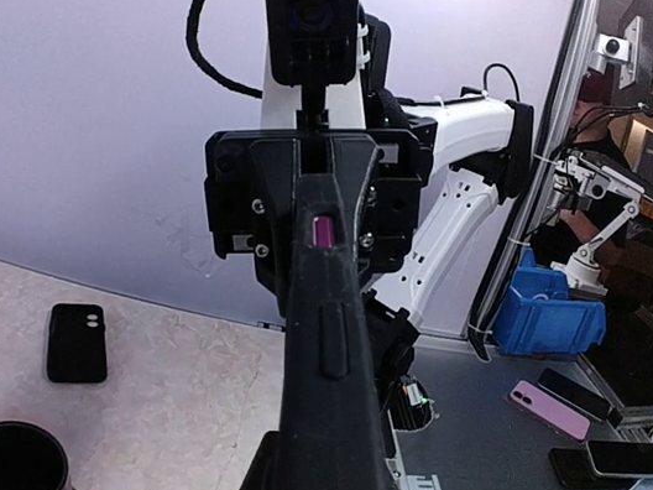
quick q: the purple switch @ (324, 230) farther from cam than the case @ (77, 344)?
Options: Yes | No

No

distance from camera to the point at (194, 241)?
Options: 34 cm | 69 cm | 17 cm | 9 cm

69 cm

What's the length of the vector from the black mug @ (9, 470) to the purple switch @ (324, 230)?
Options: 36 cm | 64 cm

36 cm

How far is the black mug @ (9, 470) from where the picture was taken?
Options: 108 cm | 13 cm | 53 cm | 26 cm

26 cm

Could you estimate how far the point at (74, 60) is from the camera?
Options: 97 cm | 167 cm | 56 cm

56 cm

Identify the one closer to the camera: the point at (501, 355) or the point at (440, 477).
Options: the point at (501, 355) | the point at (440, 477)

the point at (440, 477)

